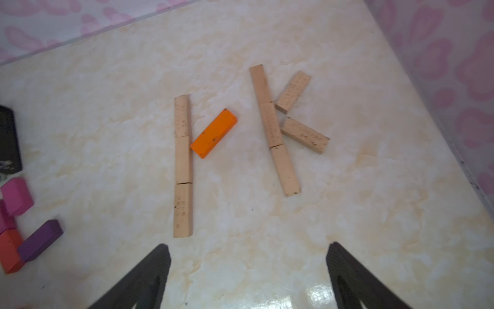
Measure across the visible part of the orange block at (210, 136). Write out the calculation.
Real size ≈ 9.0 cm
Opposite edges: (195, 153), (232, 113)
Size in pixels = √((232 − 195)² + (153 − 113)²) = 54 px
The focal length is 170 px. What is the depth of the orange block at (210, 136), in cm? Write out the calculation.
Distance from the camera = focal length × real size ÷ size in pixels = 170 × 9.0 ÷ 54 = 28.3 cm
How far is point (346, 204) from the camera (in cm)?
26.3
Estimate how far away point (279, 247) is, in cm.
25.7
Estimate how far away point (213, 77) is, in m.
0.343
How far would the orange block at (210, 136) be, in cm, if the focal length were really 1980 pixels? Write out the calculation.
Distance from the camera = focal length × real size ÷ size in pixels = 1980 × 9.0 ÷ 54 = 330.0 cm
